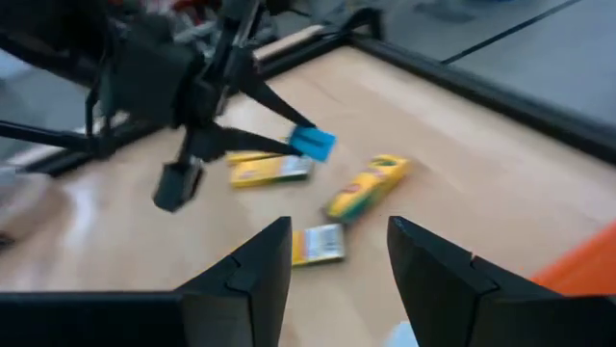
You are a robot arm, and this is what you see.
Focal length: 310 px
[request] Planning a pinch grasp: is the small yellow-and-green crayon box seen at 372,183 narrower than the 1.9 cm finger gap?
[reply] Nope
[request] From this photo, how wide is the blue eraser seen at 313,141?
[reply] 2 cm
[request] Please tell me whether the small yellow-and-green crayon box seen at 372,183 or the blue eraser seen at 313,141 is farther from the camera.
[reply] The small yellow-and-green crayon box
